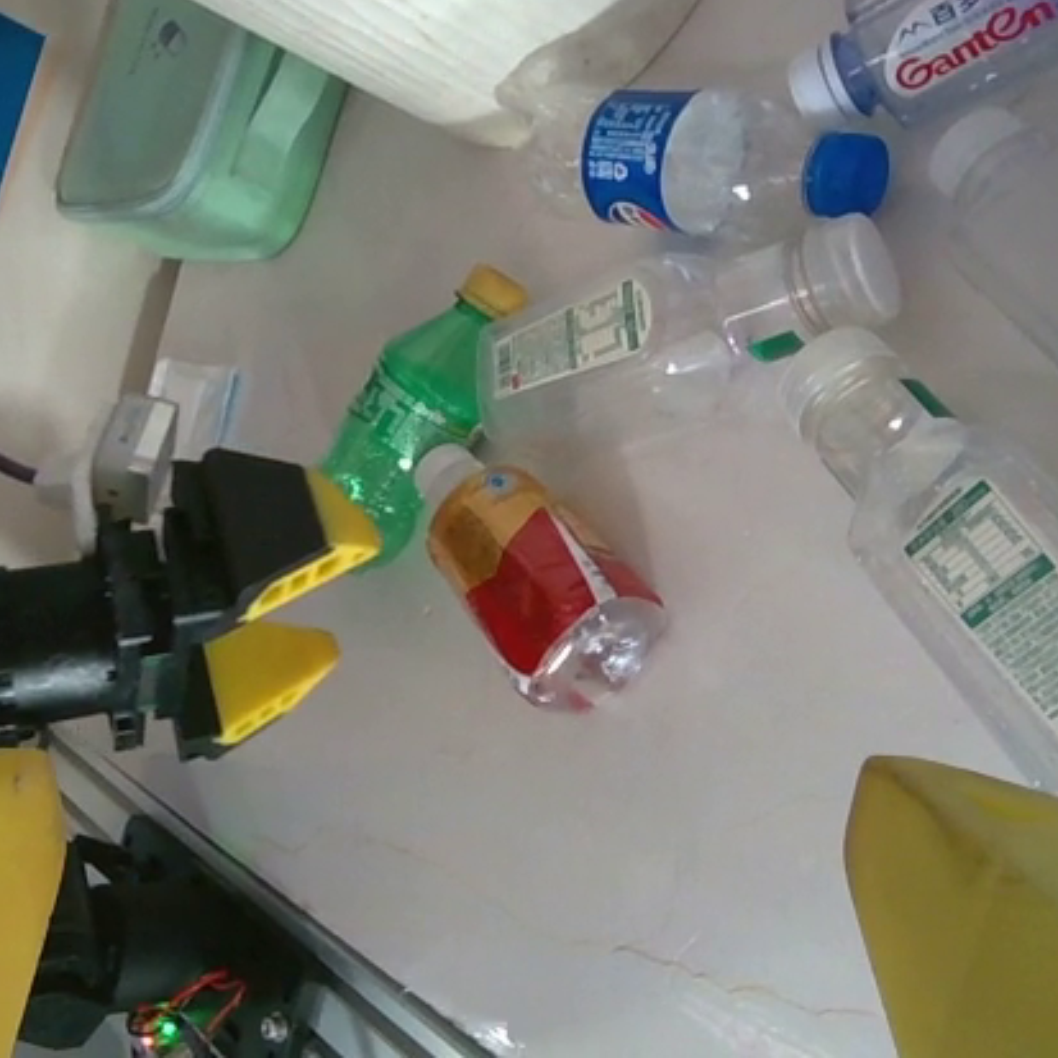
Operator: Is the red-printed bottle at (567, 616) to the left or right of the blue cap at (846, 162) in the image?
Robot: Left
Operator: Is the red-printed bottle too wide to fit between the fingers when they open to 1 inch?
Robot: Yes
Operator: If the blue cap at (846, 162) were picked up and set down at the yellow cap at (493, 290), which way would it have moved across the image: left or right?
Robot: Left
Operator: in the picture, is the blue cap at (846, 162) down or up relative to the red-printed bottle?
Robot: Up
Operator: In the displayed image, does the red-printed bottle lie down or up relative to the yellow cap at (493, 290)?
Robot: Down
